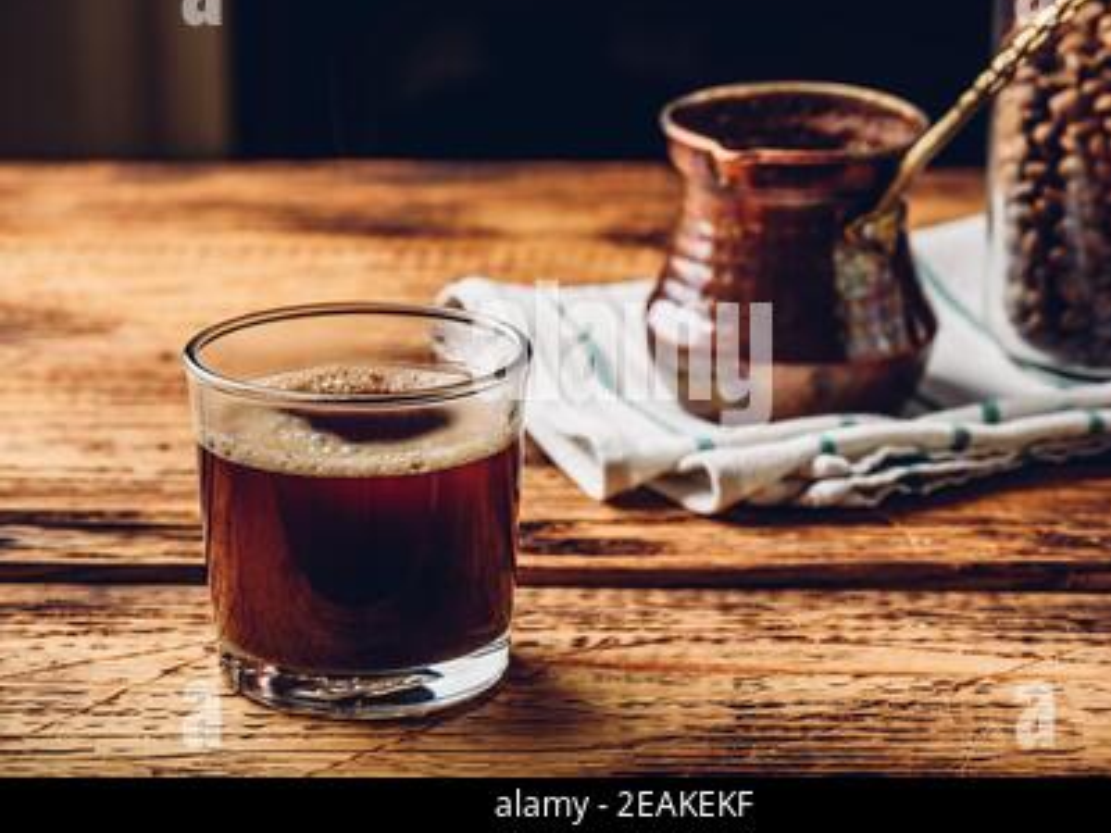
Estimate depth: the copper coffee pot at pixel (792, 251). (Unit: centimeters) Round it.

101 cm

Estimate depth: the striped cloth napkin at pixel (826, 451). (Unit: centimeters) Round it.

98 cm

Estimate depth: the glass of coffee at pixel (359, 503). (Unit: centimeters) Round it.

83 cm

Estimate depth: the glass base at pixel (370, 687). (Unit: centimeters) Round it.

85 cm

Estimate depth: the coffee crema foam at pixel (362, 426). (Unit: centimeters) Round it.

83 cm

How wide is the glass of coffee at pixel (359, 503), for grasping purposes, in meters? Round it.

0.08 m

